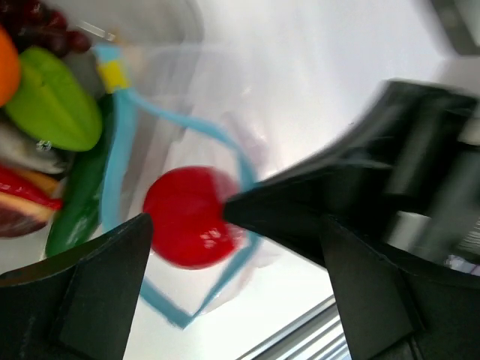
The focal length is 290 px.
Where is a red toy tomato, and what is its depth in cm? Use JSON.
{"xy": [192, 236], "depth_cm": 18.0}
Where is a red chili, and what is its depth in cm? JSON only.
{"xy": [13, 184], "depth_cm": 22.9}
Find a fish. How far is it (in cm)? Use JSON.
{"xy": [20, 150], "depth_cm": 23.8}
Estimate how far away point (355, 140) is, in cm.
14.3
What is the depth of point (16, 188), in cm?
23.0
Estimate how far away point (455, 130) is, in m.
0.118
